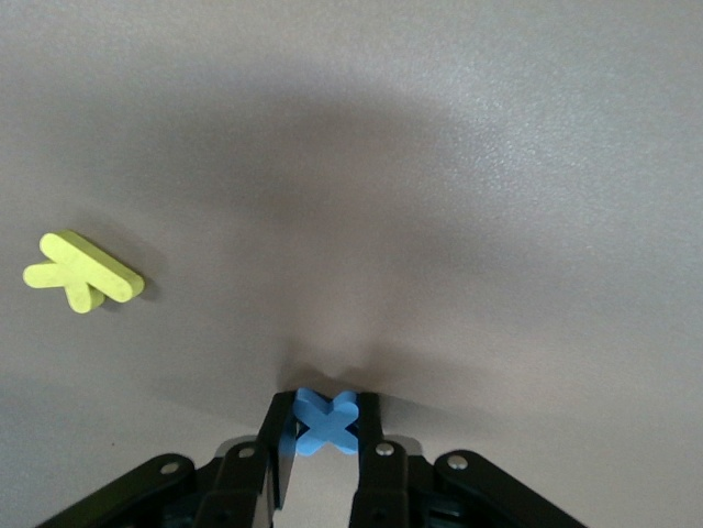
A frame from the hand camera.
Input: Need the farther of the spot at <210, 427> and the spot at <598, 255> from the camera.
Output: the spot at <210, 427>
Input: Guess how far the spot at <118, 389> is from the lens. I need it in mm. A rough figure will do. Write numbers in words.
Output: one hundred sixty millimetres
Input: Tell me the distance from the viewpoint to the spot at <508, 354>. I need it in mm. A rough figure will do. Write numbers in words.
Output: one hundred forty-seven millimetres
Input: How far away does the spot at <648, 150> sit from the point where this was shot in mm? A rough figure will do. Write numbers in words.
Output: one hundred twenty-six millimetres
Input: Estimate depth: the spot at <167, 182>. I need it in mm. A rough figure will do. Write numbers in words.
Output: one hundred thirty-seven millimetres
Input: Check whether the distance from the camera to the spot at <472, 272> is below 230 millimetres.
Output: yes
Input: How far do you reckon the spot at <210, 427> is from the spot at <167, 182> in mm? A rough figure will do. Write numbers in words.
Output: ninety-three millimetres
